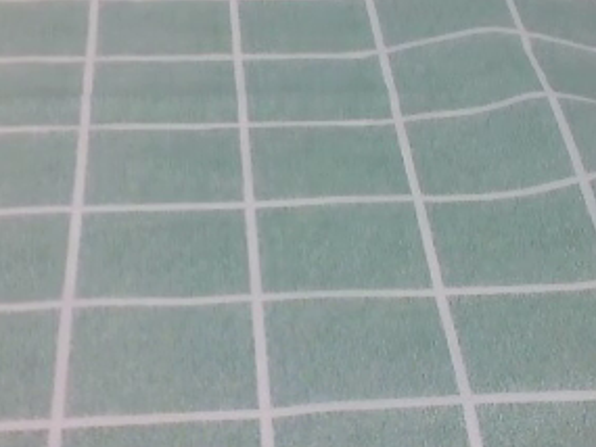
viewer distance to the spot at (19, 400) ... 311 mm
distance between the spot at (24, 222) and the spot at (19, 400) ... 66 mm
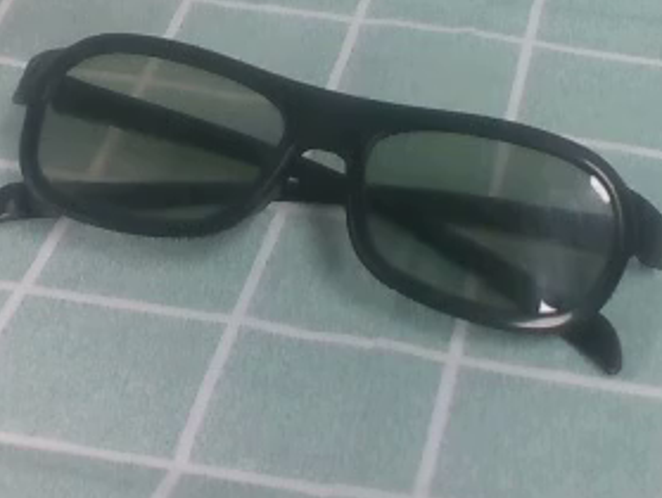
viewer distance to the spot at (160, 252) ... 338 mm
distance between the spot at (523, 347) and the spot at (480, 145) ... 49 mm
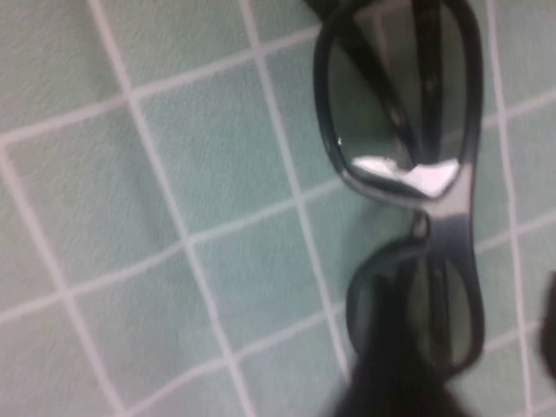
viewer distance to the spot at (183, 398) ... 192 mm
distance between the spot at (506, 286) and the spot at (141, 289) ... 149 mm
